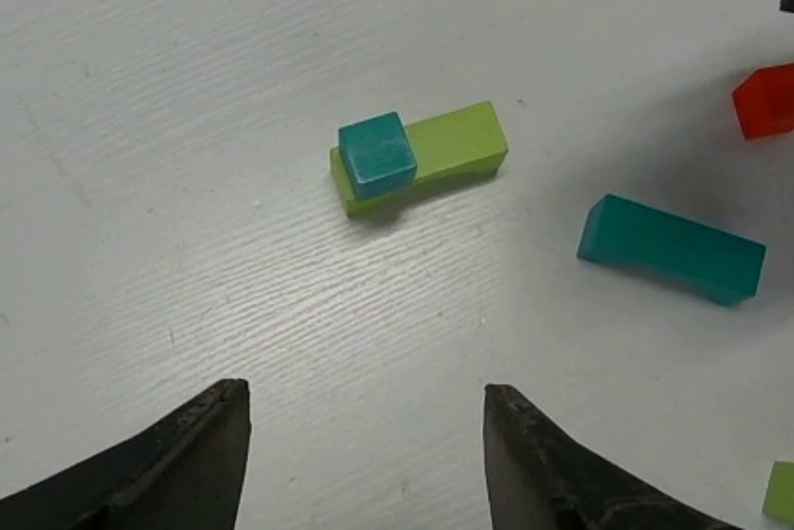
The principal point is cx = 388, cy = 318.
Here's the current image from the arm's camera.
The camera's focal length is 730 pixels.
pos of the teal bar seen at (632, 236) relative to cam, x right, y down, z forward, in metres
Answer:
[0.106, -0.036, 0.318]
